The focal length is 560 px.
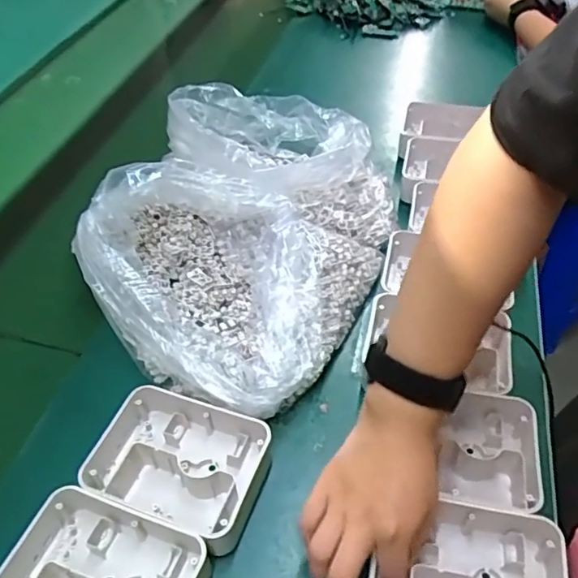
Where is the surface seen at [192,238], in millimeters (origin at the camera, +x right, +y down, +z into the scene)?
(-105, -55, 606)

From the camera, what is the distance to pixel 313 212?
0.62 metres

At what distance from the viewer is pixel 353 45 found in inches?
39.54

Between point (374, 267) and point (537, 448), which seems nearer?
point (537, 448)

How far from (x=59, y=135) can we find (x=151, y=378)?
0.72m

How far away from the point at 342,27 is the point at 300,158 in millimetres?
473

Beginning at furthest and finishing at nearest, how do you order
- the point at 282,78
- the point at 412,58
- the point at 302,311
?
the point at 412,58
the point at 282,78
the point at 302,311

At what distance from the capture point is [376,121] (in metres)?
1.10

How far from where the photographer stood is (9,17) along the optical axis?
111.0 cm

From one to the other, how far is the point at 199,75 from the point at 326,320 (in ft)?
2.29

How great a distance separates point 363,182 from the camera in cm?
66.4

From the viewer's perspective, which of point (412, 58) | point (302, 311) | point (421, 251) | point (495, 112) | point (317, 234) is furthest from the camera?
point (412, 58)

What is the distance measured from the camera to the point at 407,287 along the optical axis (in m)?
0.36

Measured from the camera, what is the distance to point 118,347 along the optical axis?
548 mm

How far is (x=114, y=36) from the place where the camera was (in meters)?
1.04

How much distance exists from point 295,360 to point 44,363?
26.9 centimetres

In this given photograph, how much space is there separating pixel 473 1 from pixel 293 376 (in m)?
1.01

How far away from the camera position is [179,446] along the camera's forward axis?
0.47m

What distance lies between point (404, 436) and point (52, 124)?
918mm

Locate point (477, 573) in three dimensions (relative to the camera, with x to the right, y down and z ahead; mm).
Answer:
(136, 205, 401)

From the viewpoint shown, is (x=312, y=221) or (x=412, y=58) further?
(x=412, y=58)

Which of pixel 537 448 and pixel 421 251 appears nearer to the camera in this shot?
pixel 421 251

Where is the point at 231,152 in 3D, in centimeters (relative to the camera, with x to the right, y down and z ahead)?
(-6.2, -14.9, 60.5)
